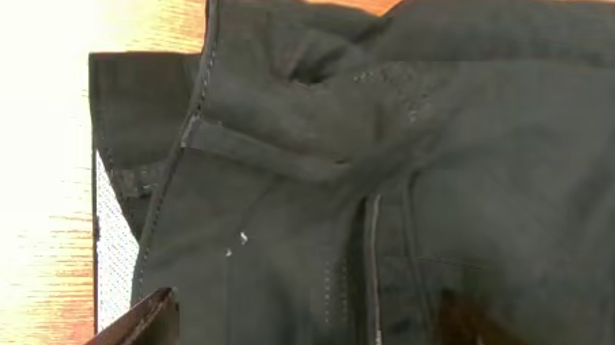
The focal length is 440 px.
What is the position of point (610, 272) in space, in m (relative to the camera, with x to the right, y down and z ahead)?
(0.177, 0.059, 0.257)

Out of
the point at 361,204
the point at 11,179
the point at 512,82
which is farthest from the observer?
the point at 512,82

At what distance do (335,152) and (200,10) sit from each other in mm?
88

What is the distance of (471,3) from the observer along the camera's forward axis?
0.224m

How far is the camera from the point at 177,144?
181 millimetres

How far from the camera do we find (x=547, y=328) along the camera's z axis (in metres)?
0.243

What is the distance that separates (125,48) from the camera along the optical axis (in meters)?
0.185

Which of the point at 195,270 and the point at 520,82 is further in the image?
the point at 520,82

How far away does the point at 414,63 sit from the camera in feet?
0.714

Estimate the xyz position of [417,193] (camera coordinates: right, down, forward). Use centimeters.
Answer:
(5.5, 1.0, 22.3)

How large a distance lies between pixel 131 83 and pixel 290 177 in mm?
78

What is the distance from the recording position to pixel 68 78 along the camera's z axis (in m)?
0.179

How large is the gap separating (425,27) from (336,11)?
1.83 inches

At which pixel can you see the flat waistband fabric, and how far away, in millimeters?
(419, 154), 222 millimeters

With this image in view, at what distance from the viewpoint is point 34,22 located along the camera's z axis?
176mm

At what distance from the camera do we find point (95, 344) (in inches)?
2.74

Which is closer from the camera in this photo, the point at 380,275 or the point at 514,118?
the point at 380,275

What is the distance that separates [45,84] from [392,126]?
0.500 ft
